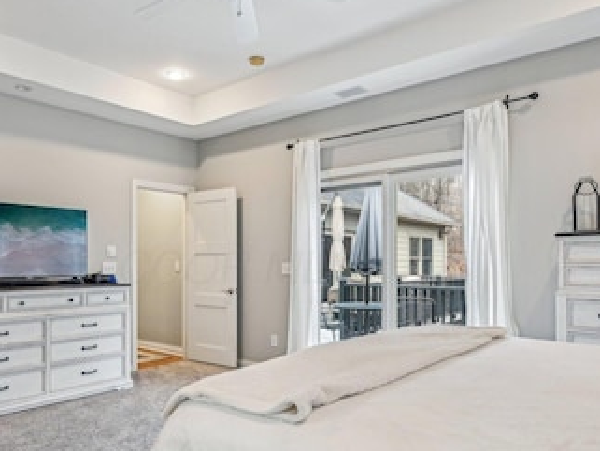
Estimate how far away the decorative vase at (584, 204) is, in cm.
357.2
